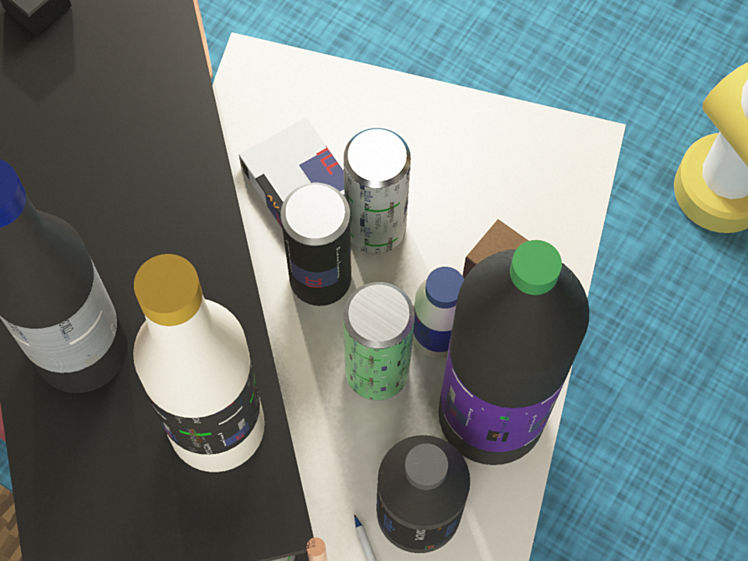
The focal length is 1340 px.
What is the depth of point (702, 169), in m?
1.146
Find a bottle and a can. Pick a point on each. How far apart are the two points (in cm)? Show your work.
Bottle: pixel (436, 311), depth ≈ 103.6 cm
Can: pixel (317, 243), depth ≈ 101.1 cm
Gap in the image plane ≈ 10.5 cm
Depth gap = 103.6 - 101.1 = 2.5 cm
Total distance = √(gap in the image plane² + depth gap²) = √(10.5² + 2.5²) = 10.8 cm
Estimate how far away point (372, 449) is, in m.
1.085
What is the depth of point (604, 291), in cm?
114.0
